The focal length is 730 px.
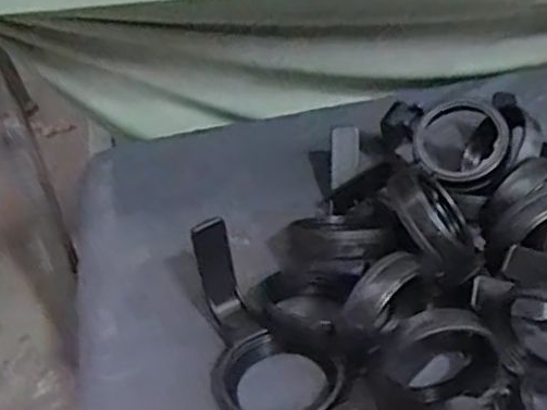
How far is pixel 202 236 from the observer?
451mm

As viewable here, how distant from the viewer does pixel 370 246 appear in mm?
477

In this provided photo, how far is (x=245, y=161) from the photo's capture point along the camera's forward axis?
2.163 ft

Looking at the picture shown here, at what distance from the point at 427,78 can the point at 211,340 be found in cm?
40.3

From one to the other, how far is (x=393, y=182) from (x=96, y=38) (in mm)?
332

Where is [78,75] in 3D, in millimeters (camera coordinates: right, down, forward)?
(-172, -116, 694)

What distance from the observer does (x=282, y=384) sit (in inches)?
17.65

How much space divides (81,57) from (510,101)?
1.251 feet

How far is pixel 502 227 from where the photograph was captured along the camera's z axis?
17.48 inches

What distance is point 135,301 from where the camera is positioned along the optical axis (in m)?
0.524

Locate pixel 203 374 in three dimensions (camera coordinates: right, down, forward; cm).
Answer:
(-4.3, 10.8, 46.7)

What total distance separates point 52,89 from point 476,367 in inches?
18.21

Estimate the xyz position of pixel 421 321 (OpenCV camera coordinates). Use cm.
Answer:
(8.3, 6.6, 39.9)

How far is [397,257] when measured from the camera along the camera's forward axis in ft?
1.406

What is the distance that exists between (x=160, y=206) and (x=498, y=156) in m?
0.278

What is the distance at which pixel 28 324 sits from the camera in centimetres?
124.4

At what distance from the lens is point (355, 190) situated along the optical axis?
552mm
